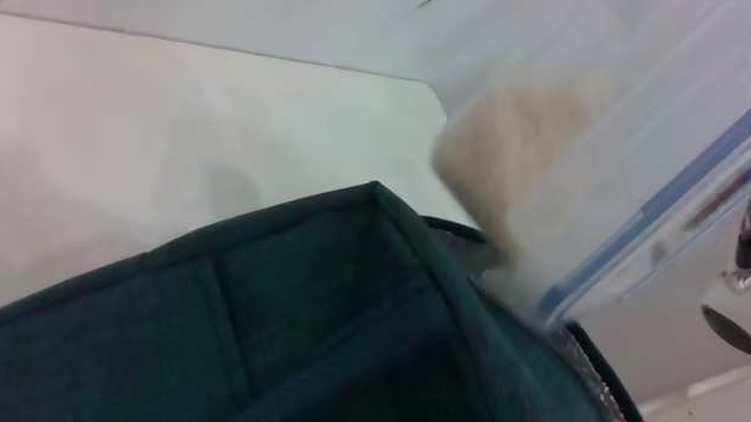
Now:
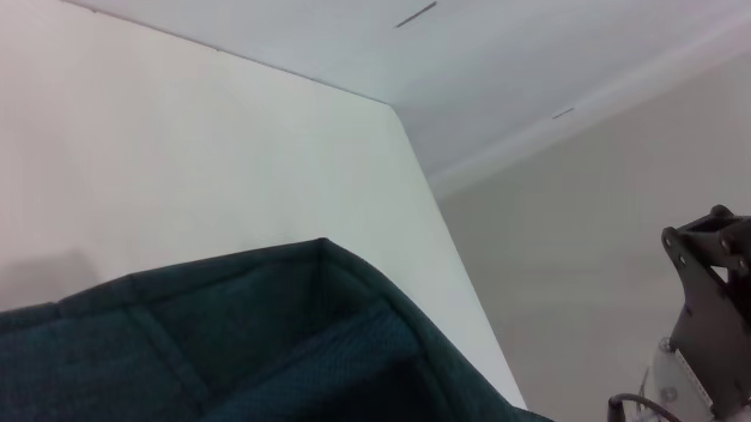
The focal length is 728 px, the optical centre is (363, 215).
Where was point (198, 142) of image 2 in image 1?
[230, 145]
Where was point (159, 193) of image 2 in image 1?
[196, 200]
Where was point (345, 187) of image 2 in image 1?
[382, 171]
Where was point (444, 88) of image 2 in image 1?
[477, 58]
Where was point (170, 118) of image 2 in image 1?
[201, 126]
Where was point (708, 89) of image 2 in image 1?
out of view
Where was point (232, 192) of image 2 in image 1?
[268, 190]
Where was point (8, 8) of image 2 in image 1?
[38, 43]
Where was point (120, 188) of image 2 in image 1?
[158, 200]
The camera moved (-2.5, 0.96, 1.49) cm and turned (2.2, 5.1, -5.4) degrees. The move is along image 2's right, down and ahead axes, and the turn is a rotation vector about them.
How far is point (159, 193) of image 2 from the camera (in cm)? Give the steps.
Same point in image 1: (196, 200)
Lens distortion: small
Without the rotation = (196, 200) rotated by (-2.2, -5.1, 5.4) degrees = (127, 209)
Shift in x = 127 − 159 = -32 px
Pixels from centre = 127 − 363 = -236 px
Depth = (focal length × move right − pixels from centre × move ahead) ÷ shift = (728 × (-2.5) − (-236) × 1.49) ÷ (-32) = (-1820 − (-351.64)) ÷ (-32) = -1468.36 ÷ (-32) = 45.9 cm
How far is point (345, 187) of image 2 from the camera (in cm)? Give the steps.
Same point in image 1: (382, 171)
Lens distortion: small
Without the rotation = (382, 171) rotated by (-2.2, -5.1, 5.4) degrees = (320, 198)
Shift in x = 320 − 345 = -25 px
Pixels from centre = 320 − 363 = -43 px
Depth = (focal length × move right − pixels from centre × move ahead) ÷ shift = (728 × (-2.5) − (-43) × 1.49) ÷ (-25) = (-1820 − (-64.07)) ÷ (-25) = -1755.93 ÷ (-25) = 70.2 cm
